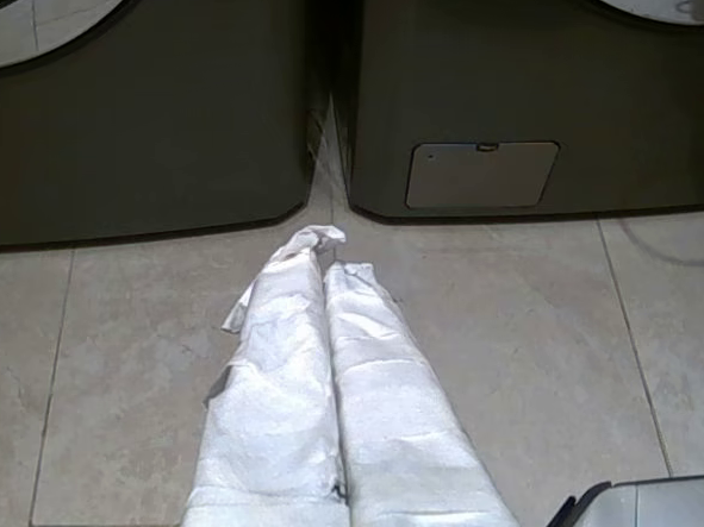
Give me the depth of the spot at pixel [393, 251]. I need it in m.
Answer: ~1.005 m.
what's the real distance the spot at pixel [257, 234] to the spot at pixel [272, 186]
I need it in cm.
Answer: ~8.5 cm.
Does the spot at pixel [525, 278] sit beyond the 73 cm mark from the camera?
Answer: Yep.
